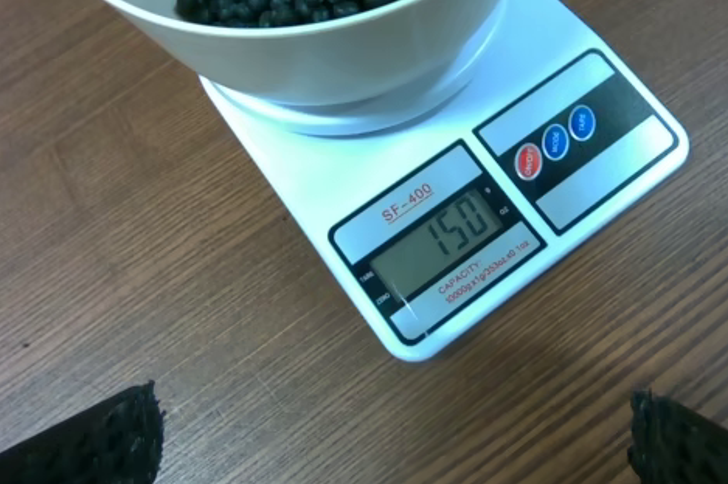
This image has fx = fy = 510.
how far forward along the approach axis is the scale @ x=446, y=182 relative to the finger tips
(in mm)
About 121 mm
how much sideways and how much vertical for the gripper to target the bowl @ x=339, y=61
(in mm)
Left: 20 mm / up: 55 mm
Which side of the fingers is the scale on, and how far over in mm?
Right: 15 mm
Up or down, and how much, to bring the fingers in line with the scale in the wrist camera picture in mm?
Up: 4 mm
Left or right of the claw is the display?
Right
How much more must the gripper move forward for its fingers to be level with the bowl in mm?
About 82 mm
